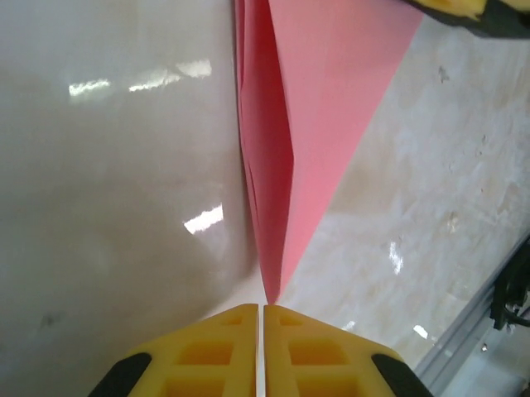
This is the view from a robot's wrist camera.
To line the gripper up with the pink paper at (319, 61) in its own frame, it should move 1.8 cm right and 6.7 cm up.
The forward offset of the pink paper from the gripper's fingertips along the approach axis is 4.2 cm.
